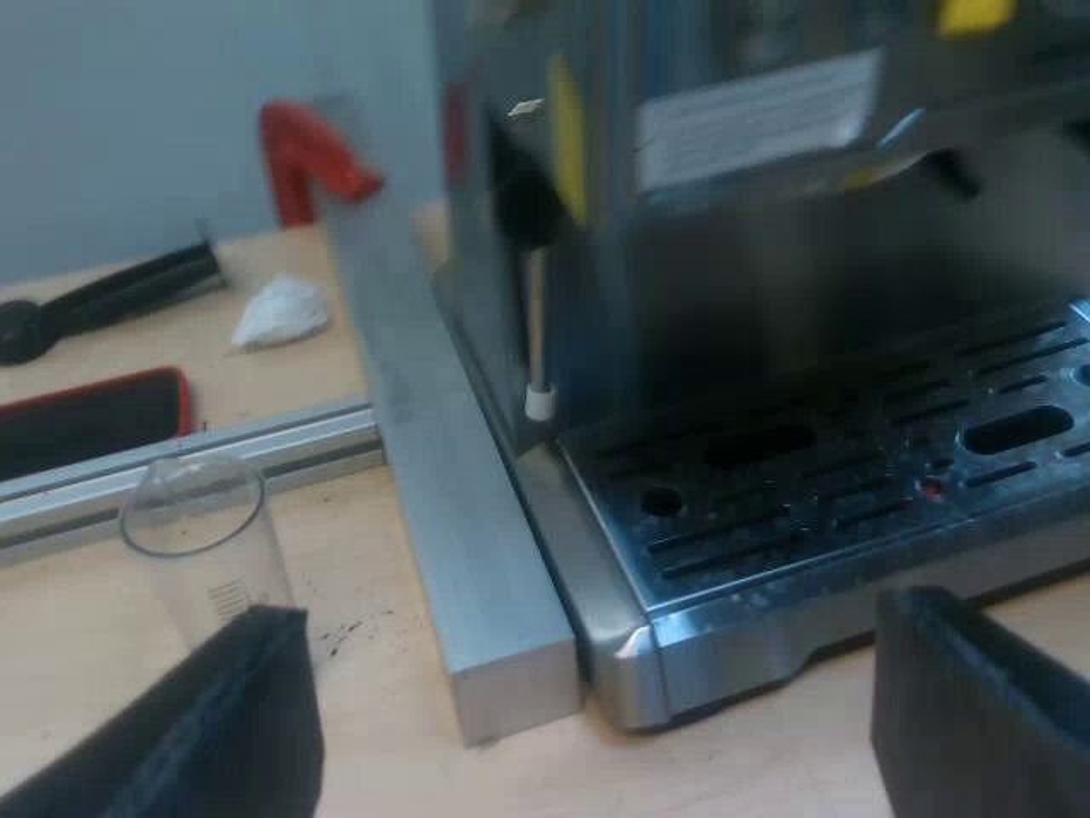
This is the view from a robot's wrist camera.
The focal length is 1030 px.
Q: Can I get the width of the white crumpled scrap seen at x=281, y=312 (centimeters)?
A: 5.6 cm.
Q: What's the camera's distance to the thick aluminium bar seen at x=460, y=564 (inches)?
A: 17.2 in.
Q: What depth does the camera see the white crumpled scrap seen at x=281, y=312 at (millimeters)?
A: 643 mm.
